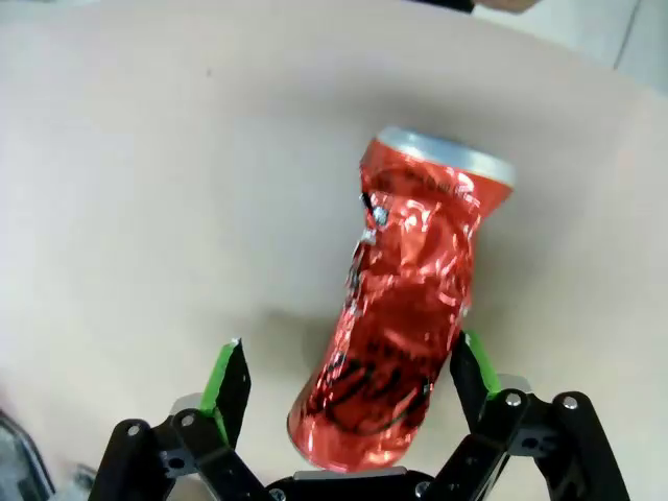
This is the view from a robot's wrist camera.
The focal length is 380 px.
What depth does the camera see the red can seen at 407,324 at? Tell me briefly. Looks like 10.4cm.
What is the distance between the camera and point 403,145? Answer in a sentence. The camera is 10.3cm from point 403,145.
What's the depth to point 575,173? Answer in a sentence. That's 11.9cm.
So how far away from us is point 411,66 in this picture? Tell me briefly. 12.1cm.
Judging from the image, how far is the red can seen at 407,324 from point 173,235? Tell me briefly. Approximately 10.2cm.
